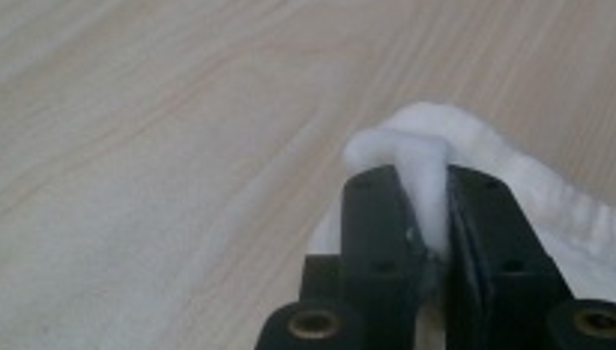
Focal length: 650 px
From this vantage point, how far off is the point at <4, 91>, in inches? I'd say 6.3in.
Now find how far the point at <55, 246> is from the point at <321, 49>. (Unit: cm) Somewhere around 9.3cm.
